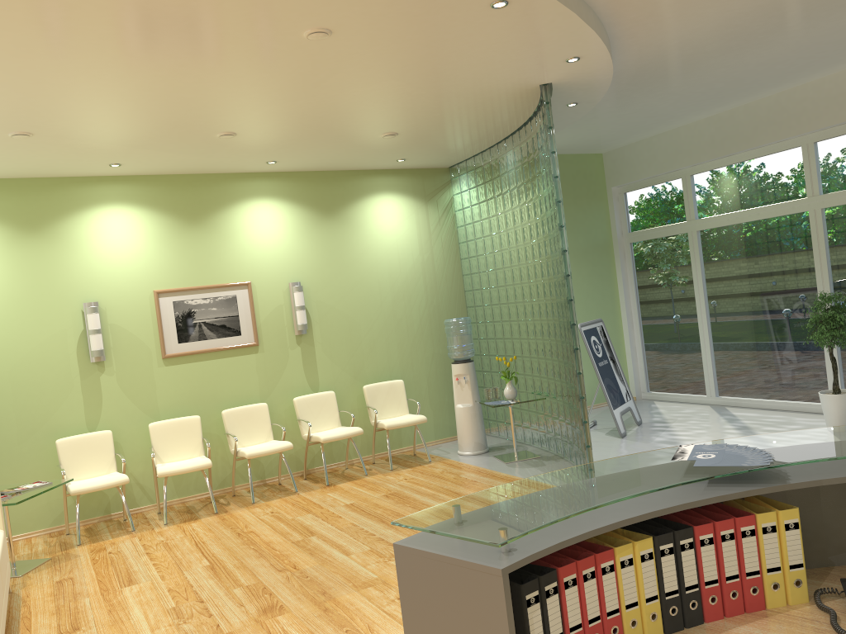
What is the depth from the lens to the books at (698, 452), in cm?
236.6
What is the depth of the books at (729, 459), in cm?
222.5
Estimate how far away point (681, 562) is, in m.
2.162
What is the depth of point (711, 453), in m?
2.354
